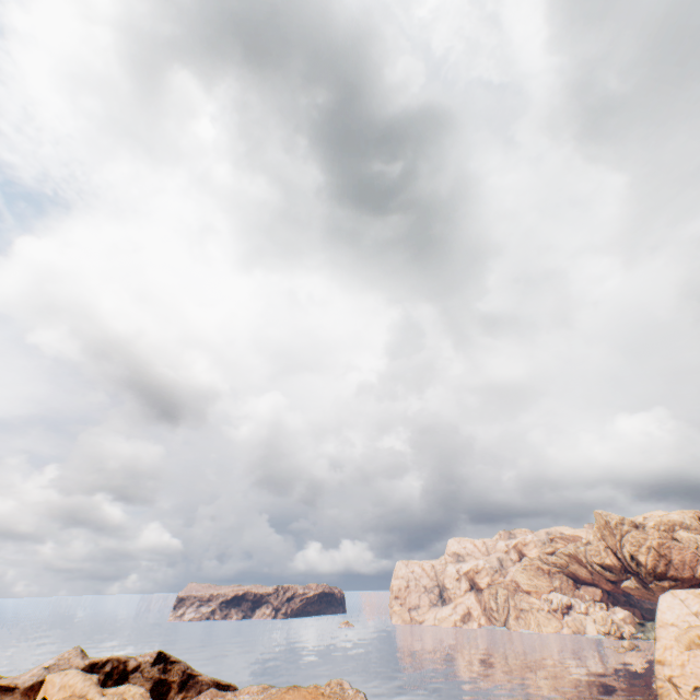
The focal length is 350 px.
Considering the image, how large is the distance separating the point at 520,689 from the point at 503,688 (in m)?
3.52

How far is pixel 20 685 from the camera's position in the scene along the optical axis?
2055 inches

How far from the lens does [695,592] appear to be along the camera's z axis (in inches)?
2783

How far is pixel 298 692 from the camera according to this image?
3803 centimetres

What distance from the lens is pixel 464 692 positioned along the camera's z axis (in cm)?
7719

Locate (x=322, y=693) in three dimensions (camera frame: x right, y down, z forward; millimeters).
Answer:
(-3060, 37746, 38406)

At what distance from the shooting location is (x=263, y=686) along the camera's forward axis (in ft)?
172

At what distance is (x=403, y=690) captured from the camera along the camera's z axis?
78.4m

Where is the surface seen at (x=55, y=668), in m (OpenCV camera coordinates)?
(-47.79, 51.70, 56.75)

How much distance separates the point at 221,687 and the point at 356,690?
3753cm

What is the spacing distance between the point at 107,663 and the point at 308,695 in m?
48.0

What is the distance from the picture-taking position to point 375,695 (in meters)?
75.7

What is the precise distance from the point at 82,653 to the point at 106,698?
21005 millimetres

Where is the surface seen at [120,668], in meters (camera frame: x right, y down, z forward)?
(-40.75, 56.71, 62.25)

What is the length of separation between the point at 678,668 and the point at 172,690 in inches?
3726

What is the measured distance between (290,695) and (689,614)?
3200 inches

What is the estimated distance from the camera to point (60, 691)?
165ft

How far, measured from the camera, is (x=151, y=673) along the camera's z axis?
6494 cm
